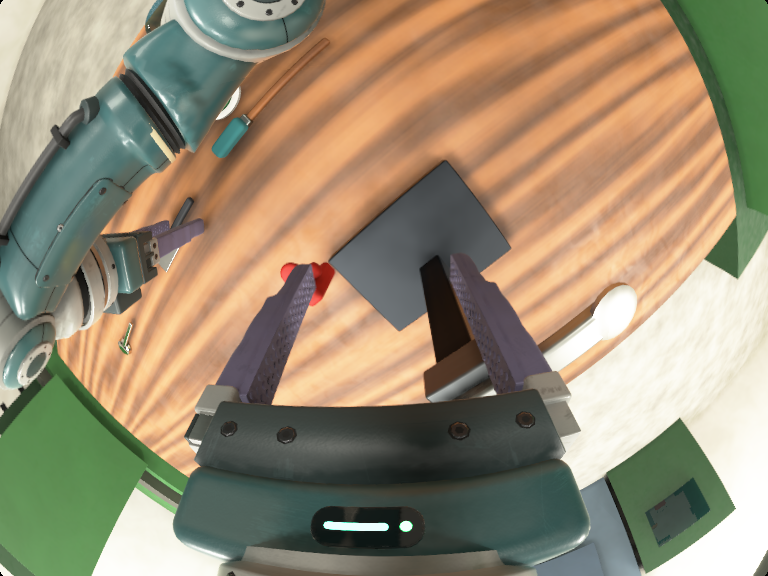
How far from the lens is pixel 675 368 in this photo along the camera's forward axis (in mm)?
1370

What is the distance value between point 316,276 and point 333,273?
2.9 cm

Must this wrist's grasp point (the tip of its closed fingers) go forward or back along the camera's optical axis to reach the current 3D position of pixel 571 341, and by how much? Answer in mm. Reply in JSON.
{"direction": "back", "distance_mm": 65}

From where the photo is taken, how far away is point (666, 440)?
1672mm

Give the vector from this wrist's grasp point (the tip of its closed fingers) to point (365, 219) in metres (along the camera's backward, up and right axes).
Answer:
(-0.111, 0.058, -0.017)

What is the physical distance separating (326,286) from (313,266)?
0.70 inches

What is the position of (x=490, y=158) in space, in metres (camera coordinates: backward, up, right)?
(-0.246, 0.125, 0.103)

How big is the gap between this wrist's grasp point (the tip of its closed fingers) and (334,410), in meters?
0.114

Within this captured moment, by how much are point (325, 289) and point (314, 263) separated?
0.78 inches

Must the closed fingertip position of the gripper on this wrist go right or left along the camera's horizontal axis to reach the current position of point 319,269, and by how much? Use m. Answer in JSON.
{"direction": "left", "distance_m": 0.043}

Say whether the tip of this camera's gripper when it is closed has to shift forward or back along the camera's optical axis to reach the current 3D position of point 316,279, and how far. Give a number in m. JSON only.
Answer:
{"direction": "forward", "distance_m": 0.028}

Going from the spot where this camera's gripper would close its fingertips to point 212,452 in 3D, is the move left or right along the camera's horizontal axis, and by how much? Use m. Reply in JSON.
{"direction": "left", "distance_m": 0.037}

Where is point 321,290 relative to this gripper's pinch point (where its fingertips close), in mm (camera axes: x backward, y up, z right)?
(-24, -12, -41)

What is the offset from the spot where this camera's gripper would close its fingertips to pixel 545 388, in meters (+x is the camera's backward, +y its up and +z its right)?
(0.099, -0.038, 0.047)

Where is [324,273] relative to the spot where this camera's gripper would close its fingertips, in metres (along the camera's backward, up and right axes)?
(-0.043, 0.001, -0.043)

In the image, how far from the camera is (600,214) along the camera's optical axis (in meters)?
0.259

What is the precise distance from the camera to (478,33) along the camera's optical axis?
190mm

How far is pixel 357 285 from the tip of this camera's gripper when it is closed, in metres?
0.125

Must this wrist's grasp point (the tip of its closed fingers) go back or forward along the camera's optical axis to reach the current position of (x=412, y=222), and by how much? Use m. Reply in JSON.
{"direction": "forward", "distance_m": 0.093}

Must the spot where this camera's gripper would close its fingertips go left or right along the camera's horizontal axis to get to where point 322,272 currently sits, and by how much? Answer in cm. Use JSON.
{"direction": "left", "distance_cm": 4.4}
